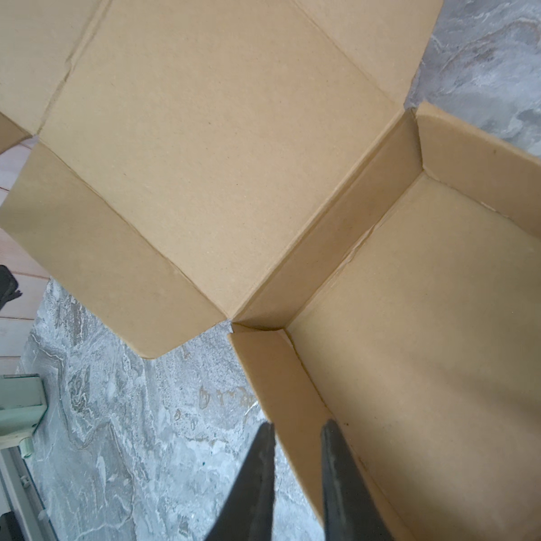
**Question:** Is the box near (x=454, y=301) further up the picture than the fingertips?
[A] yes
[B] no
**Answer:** [A]

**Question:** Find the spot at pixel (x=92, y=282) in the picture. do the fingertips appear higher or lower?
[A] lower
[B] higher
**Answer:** [A]

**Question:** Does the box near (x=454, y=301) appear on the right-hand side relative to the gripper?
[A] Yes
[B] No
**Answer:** [A]

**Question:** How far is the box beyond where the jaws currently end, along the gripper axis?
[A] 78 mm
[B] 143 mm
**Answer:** [A]

